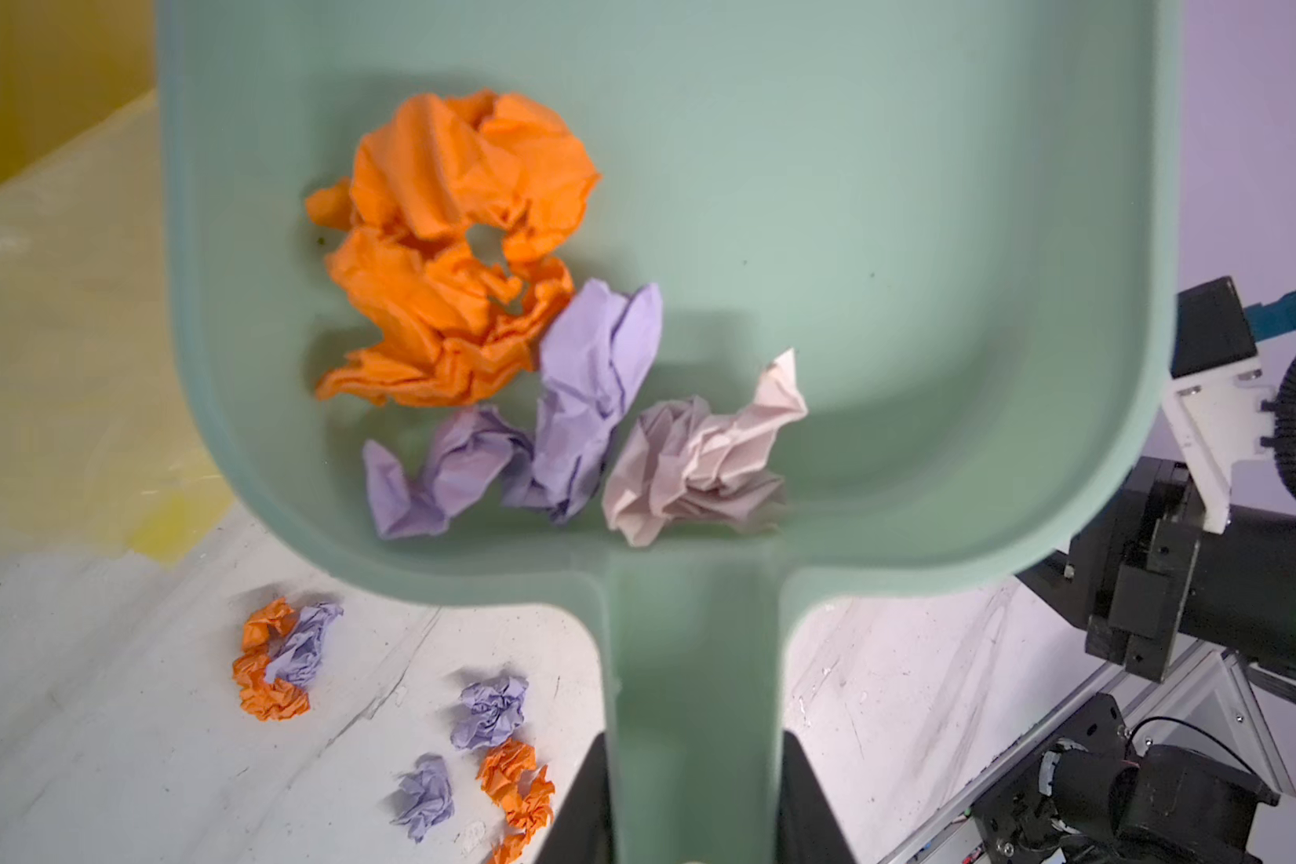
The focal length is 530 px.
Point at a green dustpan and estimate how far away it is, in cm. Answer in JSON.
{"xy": [855, 205], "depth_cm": 9.5}
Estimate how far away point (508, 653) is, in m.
0.35
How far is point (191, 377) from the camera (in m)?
0.07
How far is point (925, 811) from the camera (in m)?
0.44
